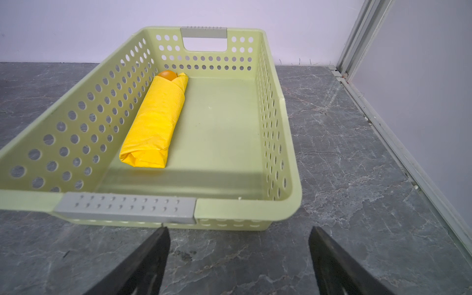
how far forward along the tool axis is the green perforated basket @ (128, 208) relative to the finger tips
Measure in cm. 0.8
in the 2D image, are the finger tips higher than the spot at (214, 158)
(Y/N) N
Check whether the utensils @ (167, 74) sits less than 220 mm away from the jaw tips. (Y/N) N
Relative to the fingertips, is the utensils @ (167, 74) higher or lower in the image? higher
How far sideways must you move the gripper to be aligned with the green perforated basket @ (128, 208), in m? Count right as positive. -0.062
